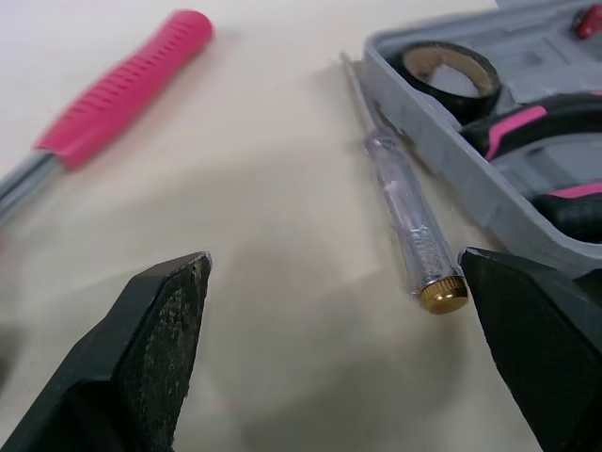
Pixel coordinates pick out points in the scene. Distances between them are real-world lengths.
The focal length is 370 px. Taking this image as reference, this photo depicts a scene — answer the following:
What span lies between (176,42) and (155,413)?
0.149 m

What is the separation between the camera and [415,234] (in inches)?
4.40

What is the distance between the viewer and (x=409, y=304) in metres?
0.107

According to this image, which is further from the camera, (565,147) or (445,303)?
(565,147)

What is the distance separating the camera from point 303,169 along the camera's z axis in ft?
0.442

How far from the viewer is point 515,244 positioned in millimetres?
105

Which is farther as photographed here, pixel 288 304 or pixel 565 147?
pixel 565 147

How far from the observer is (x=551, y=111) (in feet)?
0.412

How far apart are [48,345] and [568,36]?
247 millimetres

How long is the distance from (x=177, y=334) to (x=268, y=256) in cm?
4.3

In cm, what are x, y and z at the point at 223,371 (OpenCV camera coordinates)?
(-2.1, 3.7, 9.4)

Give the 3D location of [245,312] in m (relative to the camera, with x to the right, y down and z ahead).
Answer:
(-0.017, 0.024, 0.104)

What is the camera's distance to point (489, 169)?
107 millimetres

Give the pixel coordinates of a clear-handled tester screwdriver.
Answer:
(404,216)

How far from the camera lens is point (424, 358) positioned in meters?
0.099

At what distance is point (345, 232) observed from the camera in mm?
120

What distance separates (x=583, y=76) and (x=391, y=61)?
76 millimetres

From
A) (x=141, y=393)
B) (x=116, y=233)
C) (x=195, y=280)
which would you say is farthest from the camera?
(x=116, y=233)
